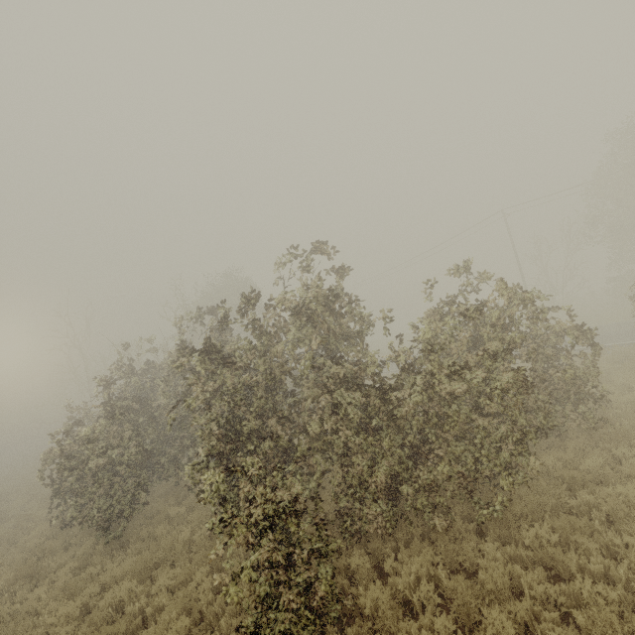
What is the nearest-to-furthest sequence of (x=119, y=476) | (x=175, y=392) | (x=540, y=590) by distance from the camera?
(x=540, y=590) < (x=119, y=476) < (x=175, y=392)

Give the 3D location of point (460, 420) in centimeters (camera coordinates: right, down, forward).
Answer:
(328, 235, 727)

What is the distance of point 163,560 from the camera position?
910cm

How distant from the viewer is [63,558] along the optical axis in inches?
406

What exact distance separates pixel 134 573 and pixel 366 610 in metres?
6.49

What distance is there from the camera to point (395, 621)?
523 cm

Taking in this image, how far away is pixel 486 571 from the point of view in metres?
5.89

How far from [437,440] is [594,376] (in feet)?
16.7

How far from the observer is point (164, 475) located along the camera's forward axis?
13.0 m

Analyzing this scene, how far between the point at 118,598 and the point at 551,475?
35.4 feet

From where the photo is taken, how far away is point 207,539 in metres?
9.41

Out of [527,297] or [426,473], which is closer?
[426,473]

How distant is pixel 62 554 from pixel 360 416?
11.9 metres

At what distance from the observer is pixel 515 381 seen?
21.4 ft

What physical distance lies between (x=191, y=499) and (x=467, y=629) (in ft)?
32.3

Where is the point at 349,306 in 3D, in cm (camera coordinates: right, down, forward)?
(83, -29, 816)

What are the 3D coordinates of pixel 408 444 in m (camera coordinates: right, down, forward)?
(2.07, 2.89, 7.25)

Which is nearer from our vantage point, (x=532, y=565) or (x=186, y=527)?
(x=532, y=565)

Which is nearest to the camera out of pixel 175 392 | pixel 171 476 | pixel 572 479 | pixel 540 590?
pixel 540 590

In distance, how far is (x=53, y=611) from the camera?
8008 millimetres

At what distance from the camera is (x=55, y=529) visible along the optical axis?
41.2 feet

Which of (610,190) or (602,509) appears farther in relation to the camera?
(610,190)
